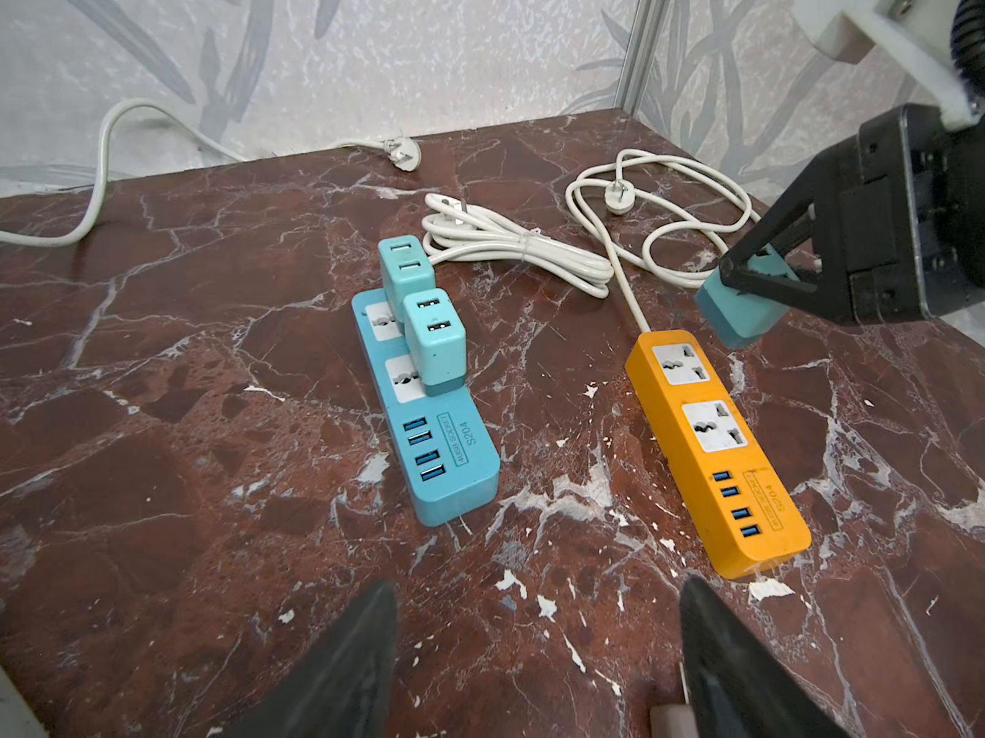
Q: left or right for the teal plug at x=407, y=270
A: left
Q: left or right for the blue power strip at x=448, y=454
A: left
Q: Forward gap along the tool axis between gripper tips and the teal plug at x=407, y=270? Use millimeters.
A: 185
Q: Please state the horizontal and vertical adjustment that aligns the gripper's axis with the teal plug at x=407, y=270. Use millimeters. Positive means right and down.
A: (-79, -23)
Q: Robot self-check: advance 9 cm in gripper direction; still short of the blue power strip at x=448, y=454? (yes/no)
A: yes
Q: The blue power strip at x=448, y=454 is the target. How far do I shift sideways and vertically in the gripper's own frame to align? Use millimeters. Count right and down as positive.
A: (-50, 58)
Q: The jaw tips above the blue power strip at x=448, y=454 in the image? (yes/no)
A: no
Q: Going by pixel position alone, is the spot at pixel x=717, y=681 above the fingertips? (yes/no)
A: no
